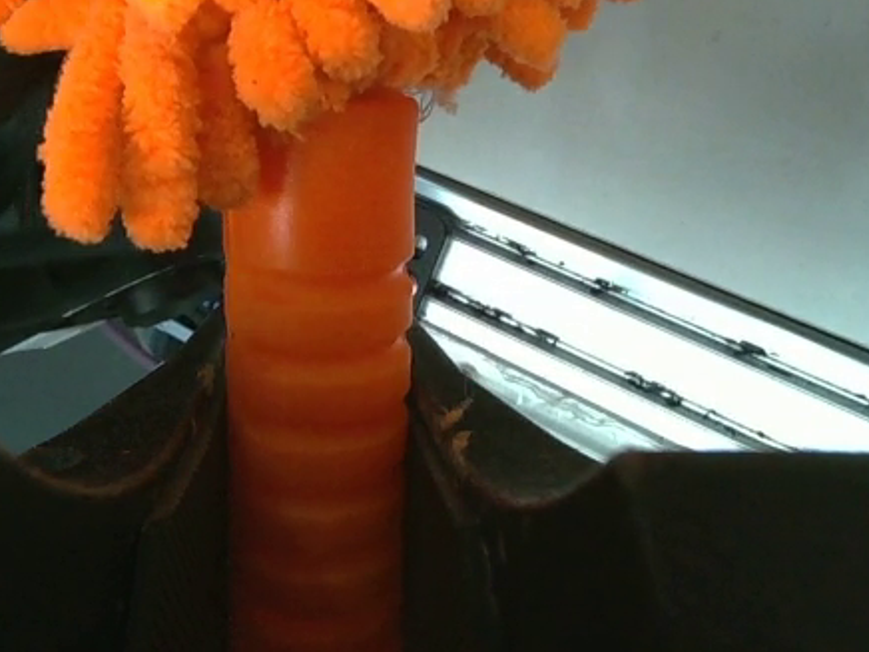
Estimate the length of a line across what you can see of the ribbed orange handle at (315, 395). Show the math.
Actual size ≈ 2.2 cm
Endpoints: (231, 393), (404, 398)
Size in the image = √((404 - 231)² + (398 - 393)²) = 173 px
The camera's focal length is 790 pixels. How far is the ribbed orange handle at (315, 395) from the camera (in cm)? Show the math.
Depth = focal length × actual size / size in the image = 790 × 2.2 / 173 = 10.0 cm
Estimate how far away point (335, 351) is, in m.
0.096
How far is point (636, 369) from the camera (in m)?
0.321
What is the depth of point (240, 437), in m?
0.101
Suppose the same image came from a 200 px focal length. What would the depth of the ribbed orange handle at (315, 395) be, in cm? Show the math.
Depth = focal length × actual size / size in the image = 200 × 2.2 / 173 = 2.5 cm
